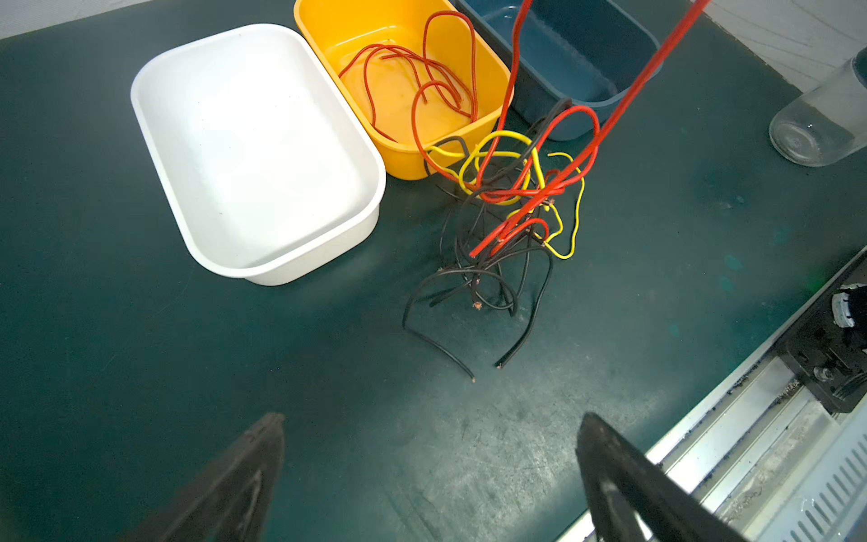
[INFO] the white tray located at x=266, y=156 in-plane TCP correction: 17.3 cm left and 3.5 cm up
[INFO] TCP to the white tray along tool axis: 28.5 cm
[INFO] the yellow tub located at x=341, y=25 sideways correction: 10.2 cm left
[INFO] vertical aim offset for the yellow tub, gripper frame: 16.5 cm up
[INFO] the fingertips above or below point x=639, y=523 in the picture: above
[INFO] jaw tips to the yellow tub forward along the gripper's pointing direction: 40.1 cm
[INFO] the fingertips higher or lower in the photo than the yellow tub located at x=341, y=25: lower
